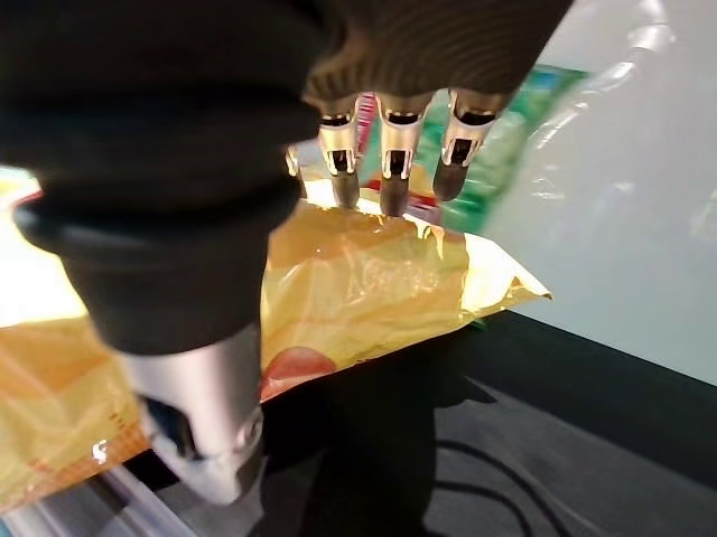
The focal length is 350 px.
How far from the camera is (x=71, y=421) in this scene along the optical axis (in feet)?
0.352

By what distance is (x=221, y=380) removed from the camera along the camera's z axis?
69mm

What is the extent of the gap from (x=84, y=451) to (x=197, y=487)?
56mm

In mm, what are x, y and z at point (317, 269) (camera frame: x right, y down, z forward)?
(-9, -6, 127)

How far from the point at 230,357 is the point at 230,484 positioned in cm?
3.4

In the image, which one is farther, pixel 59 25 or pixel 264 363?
pixel 264 363

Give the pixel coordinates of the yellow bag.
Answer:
(359, 291)

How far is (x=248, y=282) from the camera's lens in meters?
0.064

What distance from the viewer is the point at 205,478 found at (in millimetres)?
77

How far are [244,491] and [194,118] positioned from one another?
0.082m

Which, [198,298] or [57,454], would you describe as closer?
[198,298]

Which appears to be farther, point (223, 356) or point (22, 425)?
point (22, 425)

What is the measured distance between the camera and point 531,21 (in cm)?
6.4

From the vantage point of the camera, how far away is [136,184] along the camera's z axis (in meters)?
0.046

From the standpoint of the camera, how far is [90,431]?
10.9 centimetres

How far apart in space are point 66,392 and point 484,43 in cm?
14.2

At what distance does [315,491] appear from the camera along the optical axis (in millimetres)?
160

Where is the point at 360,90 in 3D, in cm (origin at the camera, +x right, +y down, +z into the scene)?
(0.4, -4.5, 8.2)
